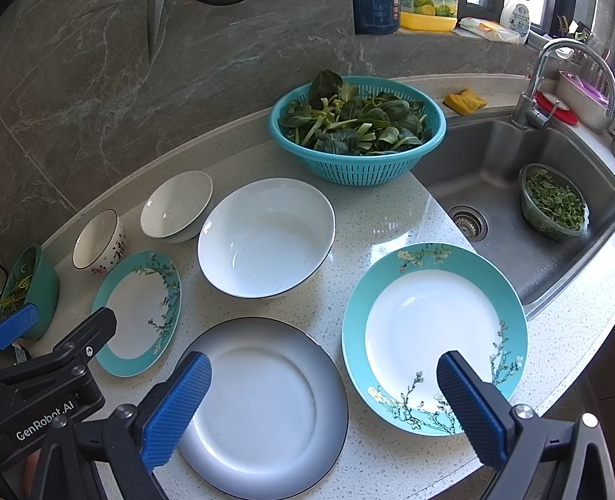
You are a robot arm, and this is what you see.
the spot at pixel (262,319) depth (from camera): 11.9 inches.
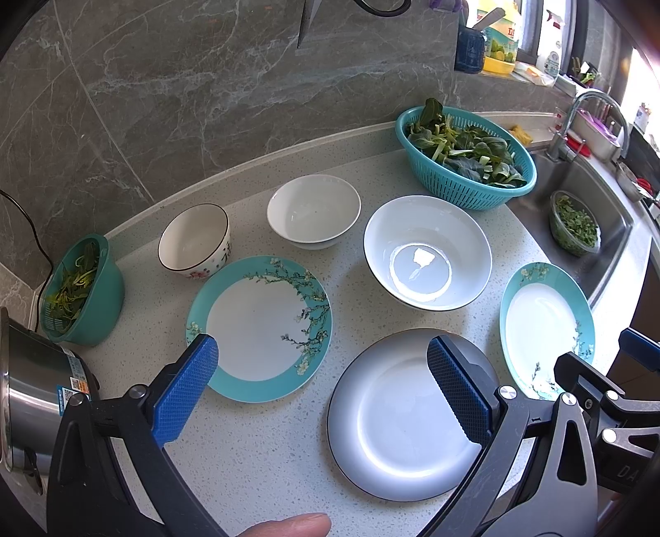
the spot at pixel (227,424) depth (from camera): 10.5 inches.
